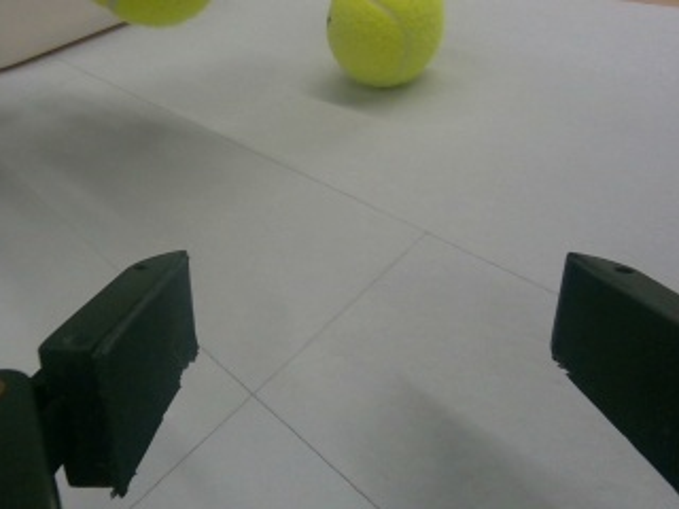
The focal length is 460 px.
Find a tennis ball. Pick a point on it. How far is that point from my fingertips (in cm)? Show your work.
Where the fingertips would meet: pixel (366, 281), depth ≈ 11.2 cm
Tennis ball: pixel (385, 32), depth ≈ 23.8 cm
Ahead = object depth - fingertip depth = 23.8 - 11.2 = 12.6 cm
Right of the fingertips ≈ 2.0 cm
Down from the fingertips ≈ -12.1 cm
Total distance = √(ahead² + right² + down²) = √(12.6² + 2.0² + (-12.1)²) = 17.6 cm
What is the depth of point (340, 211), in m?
0.202
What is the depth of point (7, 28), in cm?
33.9
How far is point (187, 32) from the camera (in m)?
0.384
